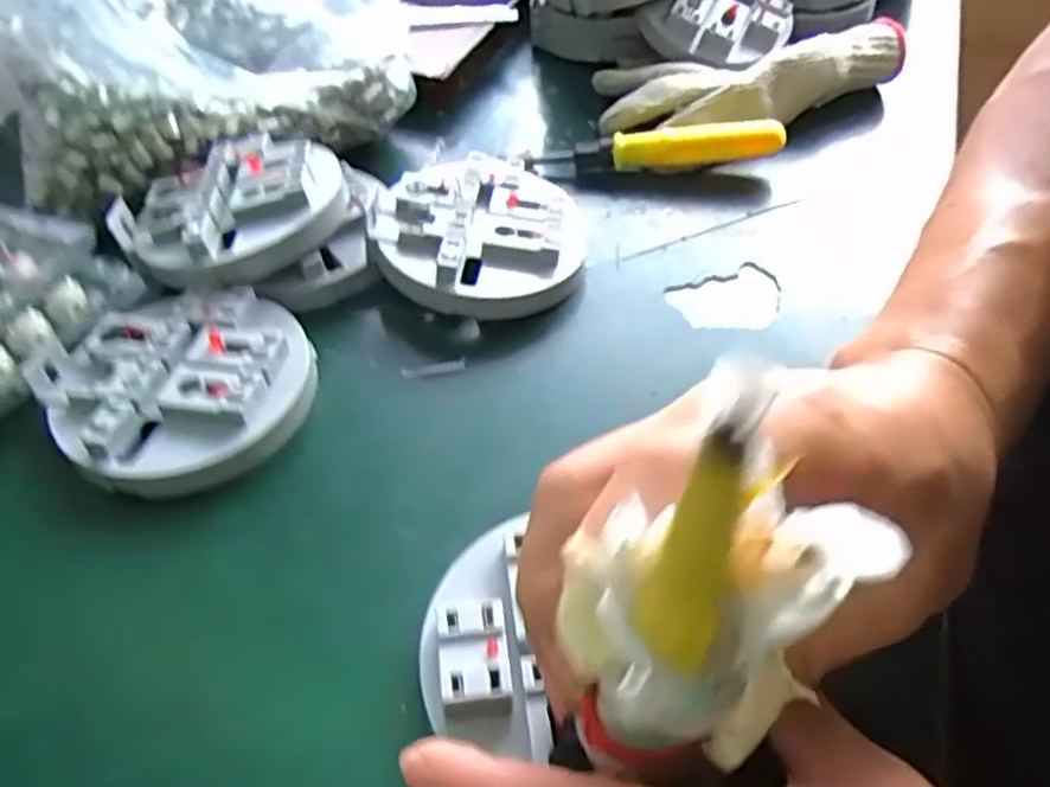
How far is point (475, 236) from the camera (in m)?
0.362
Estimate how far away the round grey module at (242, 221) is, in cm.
37.6
